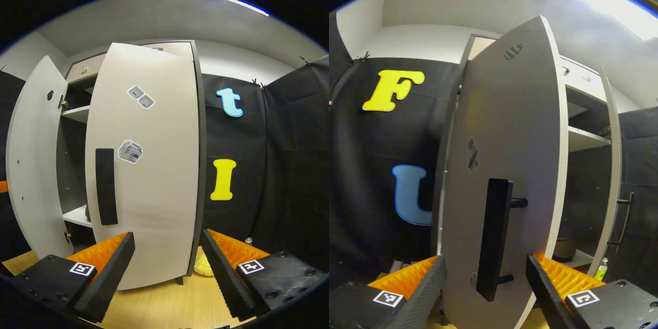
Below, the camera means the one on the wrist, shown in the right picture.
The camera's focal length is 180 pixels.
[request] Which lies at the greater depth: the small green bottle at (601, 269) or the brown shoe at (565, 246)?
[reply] the small green bottle
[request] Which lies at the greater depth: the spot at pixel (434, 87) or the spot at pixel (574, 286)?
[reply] the spot at pixel (434, 87)
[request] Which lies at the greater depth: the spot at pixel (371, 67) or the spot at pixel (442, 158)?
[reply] the spot at pixel (371, 67)
